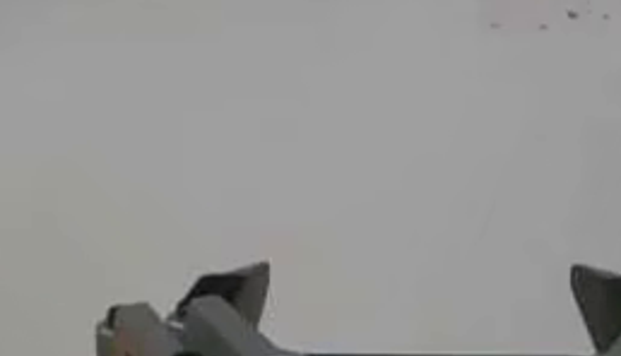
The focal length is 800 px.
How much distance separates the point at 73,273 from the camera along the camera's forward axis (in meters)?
0.41

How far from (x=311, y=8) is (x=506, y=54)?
0.15 metres

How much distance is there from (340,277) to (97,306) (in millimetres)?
116

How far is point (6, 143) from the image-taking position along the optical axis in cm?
50.6

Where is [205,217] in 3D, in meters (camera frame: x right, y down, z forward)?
(-0.053, 0.020, 0.418)

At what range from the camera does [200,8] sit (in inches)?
23.12

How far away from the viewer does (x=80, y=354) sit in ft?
1.21

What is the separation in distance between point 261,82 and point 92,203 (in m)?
0.12

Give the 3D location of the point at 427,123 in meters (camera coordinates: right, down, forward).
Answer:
(0.065, -0.030, 0.433)

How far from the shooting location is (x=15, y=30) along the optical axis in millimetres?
620

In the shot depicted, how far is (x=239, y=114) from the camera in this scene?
18.82 inches

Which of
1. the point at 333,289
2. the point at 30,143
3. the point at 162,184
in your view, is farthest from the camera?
the point at 30,143

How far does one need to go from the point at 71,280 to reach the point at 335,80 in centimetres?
18.8

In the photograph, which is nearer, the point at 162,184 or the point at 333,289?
the point at 333,289

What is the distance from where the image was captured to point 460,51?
47.6 cm

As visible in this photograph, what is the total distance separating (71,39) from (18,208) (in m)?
0.18

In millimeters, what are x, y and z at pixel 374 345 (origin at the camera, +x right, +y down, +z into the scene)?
(27, 69, 336)

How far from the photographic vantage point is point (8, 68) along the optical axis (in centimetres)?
57.7

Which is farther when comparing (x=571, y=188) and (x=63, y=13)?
(x=63, y=13)

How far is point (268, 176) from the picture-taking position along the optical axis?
0.43 metres

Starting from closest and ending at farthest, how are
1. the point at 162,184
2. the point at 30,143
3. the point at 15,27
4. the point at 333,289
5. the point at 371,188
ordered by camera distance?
the point at 333,289 → the point at 371,188 → the point at 162,184 → the point at 30,143 → the point at 15,27

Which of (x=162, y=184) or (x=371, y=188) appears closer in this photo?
(x=371, y=188)
